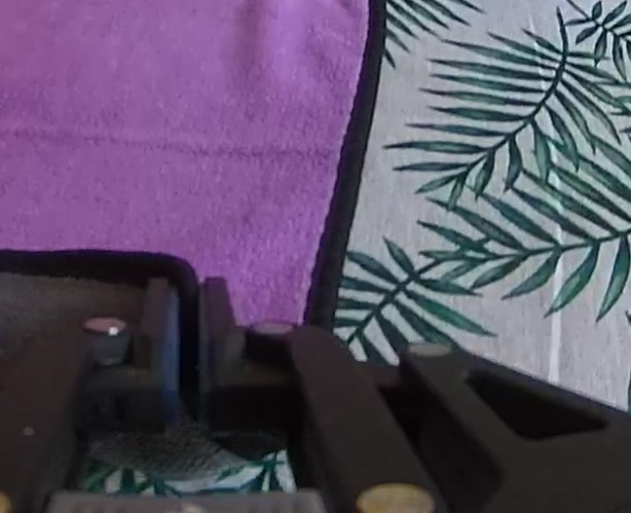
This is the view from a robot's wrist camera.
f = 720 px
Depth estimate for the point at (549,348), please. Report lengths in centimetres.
21.1
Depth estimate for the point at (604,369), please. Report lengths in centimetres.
20.5
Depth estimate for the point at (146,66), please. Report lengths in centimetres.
30.7
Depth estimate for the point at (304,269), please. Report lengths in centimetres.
23.0
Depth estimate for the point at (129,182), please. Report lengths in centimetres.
25.9
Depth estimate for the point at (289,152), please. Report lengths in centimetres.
26.6
